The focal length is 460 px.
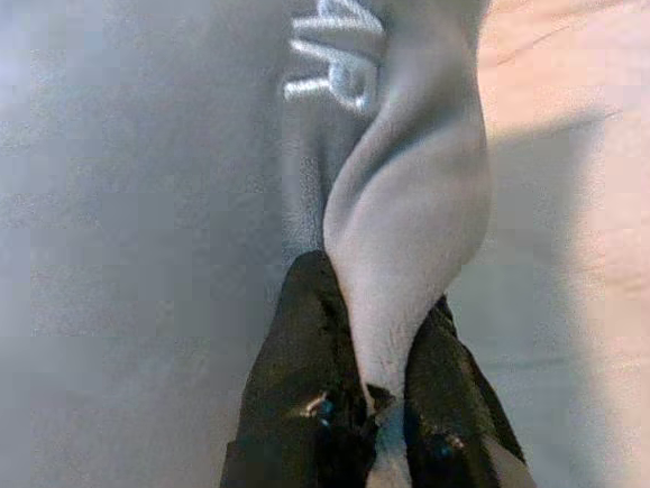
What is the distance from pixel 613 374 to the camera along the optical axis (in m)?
0.21

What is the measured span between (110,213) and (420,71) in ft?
0.25

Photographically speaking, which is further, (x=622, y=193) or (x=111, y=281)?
(x=622, y=193)

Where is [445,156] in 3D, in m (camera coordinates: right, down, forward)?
(0.024, -0.017, 0.092)

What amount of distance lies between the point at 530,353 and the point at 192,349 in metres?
0.20

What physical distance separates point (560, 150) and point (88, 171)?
0.30m

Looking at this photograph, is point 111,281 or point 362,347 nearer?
point 362,347

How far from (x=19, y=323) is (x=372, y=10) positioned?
104 millimetres

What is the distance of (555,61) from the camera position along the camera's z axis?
380mm

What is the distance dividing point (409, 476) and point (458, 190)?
52mm

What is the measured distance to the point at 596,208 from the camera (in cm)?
27.0

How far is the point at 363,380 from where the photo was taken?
0.06 metres

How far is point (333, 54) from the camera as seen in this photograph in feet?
0.35

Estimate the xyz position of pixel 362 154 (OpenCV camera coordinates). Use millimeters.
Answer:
(8, -18, 94)

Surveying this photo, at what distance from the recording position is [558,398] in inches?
8.43

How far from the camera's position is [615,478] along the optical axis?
0.607 feet

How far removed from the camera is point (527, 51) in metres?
0.41

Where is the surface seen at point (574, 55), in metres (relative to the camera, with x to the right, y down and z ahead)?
(0.202, -0.153, 0.372)

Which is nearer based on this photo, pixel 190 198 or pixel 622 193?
pixel 190 198

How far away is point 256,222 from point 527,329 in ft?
0.64

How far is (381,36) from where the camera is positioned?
106 mm

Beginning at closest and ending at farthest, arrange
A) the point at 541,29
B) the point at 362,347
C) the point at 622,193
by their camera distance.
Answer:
1. the point at 362,347
2. the point at 622,193
3. the point at 541,29

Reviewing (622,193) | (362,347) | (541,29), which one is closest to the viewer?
(362,347)
